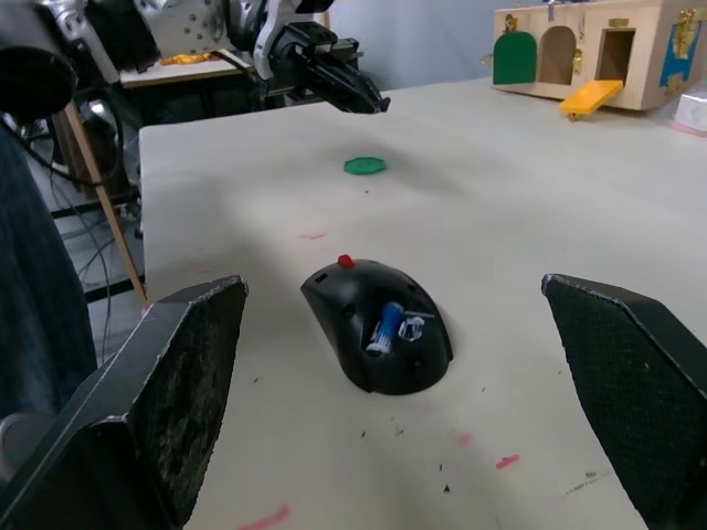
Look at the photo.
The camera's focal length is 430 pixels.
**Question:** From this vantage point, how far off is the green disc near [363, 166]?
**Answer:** 47.5 cm

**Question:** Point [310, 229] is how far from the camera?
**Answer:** 36.2 cm

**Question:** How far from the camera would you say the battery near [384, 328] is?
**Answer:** 21.9 cm

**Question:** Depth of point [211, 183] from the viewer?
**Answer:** 47.5 cm

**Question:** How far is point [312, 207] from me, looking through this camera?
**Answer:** 39.9 cm

